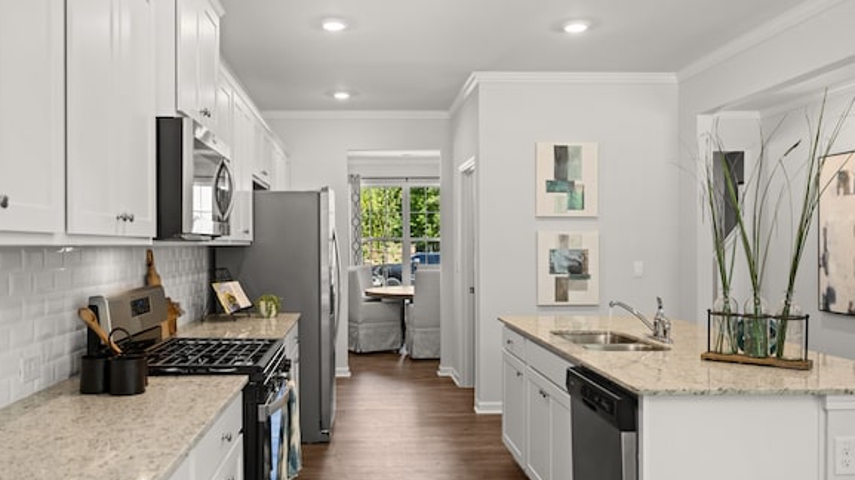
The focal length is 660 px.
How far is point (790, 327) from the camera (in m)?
2.42
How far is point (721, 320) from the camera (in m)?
2.59
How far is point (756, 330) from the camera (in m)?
2.49
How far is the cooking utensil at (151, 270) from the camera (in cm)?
316.2
